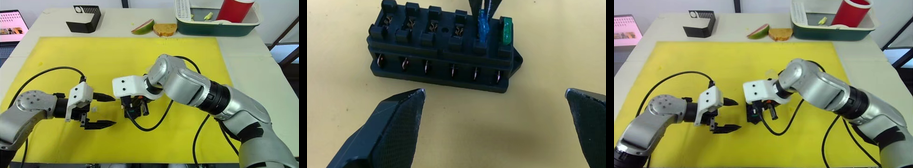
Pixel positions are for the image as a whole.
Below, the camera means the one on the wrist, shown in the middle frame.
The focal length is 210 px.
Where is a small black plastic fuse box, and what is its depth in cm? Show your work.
Location: (443, 53)
Edges: (369, 35), (521, 57)
Size in the image = √((521 − 369)² + (57 − 35)²) = 154 px
Physical size ≈ 9.9 cm
Distance from the camera = focal length × physical size / size in the image = 210 × 9.9 / 154 = 13.5 cm
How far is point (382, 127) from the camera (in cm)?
6.3
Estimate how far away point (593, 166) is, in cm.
8.1
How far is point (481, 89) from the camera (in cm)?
13.9
